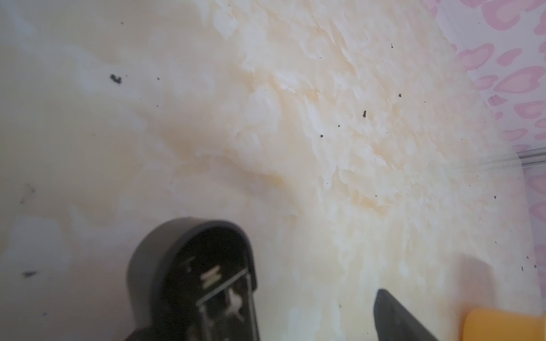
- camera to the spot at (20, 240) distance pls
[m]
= 0.078
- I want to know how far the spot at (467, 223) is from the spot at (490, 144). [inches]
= 9.9
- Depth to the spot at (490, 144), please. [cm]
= 44.9
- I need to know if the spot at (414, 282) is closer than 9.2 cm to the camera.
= Nope.
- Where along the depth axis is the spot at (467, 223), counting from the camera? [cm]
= 30.9
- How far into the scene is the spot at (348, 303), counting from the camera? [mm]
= 157
